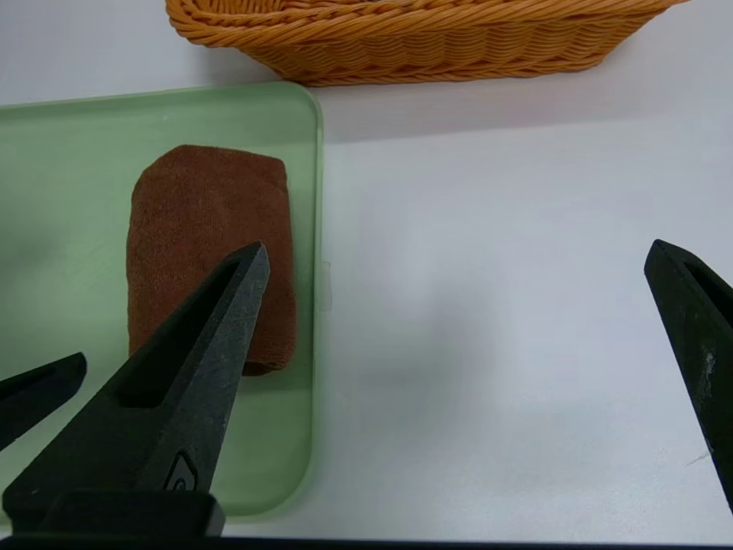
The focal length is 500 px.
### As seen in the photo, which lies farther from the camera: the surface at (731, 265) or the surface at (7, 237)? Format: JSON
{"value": "surface at (7, 237)"}

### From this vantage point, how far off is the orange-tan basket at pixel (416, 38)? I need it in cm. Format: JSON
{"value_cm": 28.0}

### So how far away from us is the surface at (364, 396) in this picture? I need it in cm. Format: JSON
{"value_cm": 27.3}

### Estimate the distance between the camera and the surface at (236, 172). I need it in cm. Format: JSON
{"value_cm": 27.4}

